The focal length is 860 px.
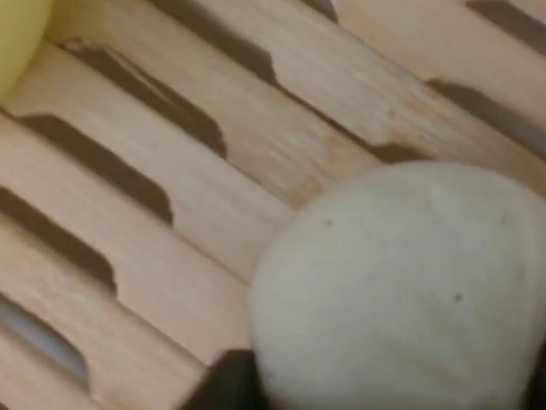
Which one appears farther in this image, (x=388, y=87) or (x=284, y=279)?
(x=388, y=87)

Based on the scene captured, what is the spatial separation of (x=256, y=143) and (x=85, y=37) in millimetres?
35

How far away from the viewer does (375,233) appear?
0.350ft

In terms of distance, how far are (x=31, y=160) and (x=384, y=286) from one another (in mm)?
73

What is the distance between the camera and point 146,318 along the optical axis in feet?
0.472

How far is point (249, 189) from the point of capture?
14.3 cm

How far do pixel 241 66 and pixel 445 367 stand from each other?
69 millimetres

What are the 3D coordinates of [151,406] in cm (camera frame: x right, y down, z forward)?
(-1.9, 3.2, 14.2)

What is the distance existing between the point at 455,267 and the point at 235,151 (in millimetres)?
53

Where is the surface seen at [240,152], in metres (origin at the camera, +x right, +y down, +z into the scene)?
(-0.005, -0.009, 0.145)

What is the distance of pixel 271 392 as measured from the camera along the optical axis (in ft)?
0.344

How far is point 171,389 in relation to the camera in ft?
0.466

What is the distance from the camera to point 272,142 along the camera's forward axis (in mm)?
144

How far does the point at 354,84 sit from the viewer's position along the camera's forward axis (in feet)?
0.469

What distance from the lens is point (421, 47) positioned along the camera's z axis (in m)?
0.146

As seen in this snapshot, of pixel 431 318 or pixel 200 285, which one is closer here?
pixel 431 318

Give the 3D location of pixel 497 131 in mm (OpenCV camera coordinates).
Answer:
(38, -13, 145)

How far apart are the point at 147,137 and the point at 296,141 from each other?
0.025 meters

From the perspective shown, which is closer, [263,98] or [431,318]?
[431,318]

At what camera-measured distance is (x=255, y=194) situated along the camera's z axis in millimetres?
143
